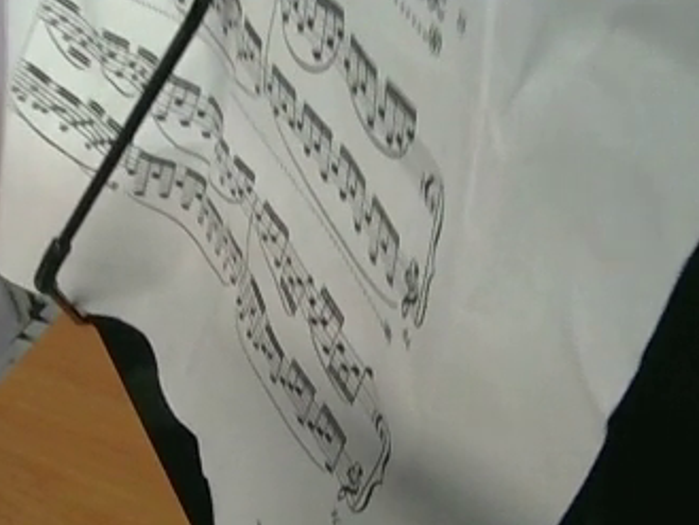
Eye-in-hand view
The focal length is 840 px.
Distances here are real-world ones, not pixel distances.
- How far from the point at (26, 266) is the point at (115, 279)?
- Straight-line distance, the point at (115, 279) to the point at (26, 266): 2.7 cm.
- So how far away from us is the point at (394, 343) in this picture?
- In this image, the depth of the point at (394, 343) is roughly 11.3 cm.
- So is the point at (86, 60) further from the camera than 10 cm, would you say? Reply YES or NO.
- YES
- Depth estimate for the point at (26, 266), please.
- The point at (26, 266) lies at roughly 20.5 cm from the camera.
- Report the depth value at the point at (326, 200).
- In camera coordinates, the point at (326, 200) has a depth of 12.2 cm.
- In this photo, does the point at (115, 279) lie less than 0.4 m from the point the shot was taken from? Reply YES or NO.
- YES
